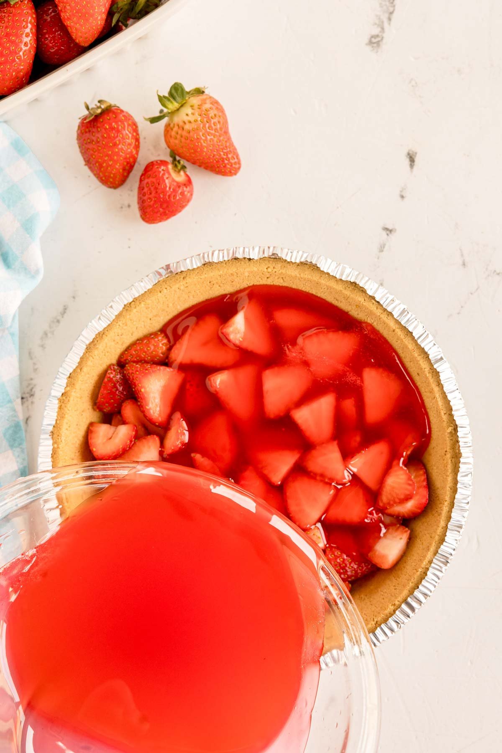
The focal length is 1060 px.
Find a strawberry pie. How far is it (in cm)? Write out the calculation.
Location: (281, 413)
Edges: (110, 325), (450, 500)
Span in the image = √((450 − 110)² + (500 − 325)²) = 382 px
Physical span ≈ 19.9 cm
Distance = focal length × physical span ÷ span in the image = 1060 × 19.9 ÷ 382 = 55.2 cm
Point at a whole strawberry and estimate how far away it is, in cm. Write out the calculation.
Location: (198, 129)
Edges: (169, 89), (234, 175)
Span in the image = √((234 − 169)² + (175 − 89)²) = 108 px
Physical span ≈ 5.8 cm
Distance = focal length × physical span ÷ span in the image = 1060 × 5.8 ÷ 108 = 56.9 cm
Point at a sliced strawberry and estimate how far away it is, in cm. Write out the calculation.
Location: (203, 346)
Edges: (172, 346), (238, 350)
Span in the image = √((238 − 172)² + (350 − 346)²) = 66 px
Physical span ≈ 3.5 cm
Distance = focal length × physical span ÷ span in the image = 1060 × 3.5 ÷ 66 = 56.2 cm
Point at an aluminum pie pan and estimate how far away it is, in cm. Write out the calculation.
Location: (393, 309)
Edges: (125, 291), (471, 487)
Span in the image = √((471 − 125)² + (487 − 291)²) = 398 px
Physical span ≈ 20.6 cm
Distance = focal length × physical span ÷ span in the image = 1060 × 20.6 ÷ 398 = 54.9 cm
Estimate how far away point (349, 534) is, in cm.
55.1
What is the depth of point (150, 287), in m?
0.554
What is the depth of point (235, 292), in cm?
56.0
